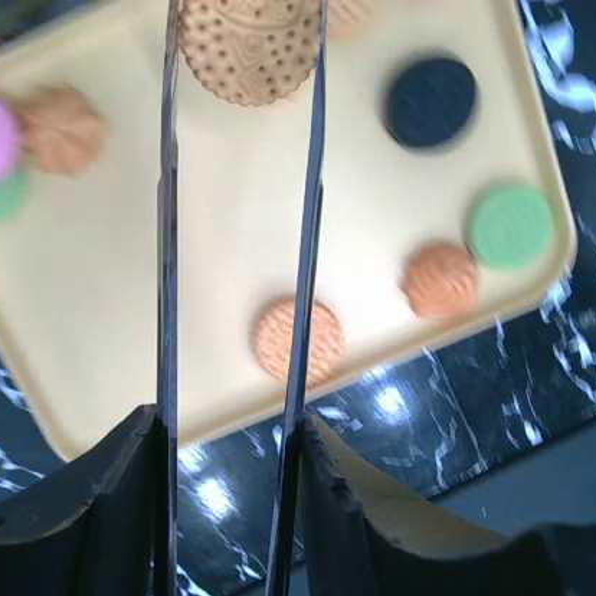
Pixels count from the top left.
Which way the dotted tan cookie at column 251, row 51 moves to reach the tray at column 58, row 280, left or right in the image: left.
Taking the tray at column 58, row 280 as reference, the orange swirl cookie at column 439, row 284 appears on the right side in the photo.
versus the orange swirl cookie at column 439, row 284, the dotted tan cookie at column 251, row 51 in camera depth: closer
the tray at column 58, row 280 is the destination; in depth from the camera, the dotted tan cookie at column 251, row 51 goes farther
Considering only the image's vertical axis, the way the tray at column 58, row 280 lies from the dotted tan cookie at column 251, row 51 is down.
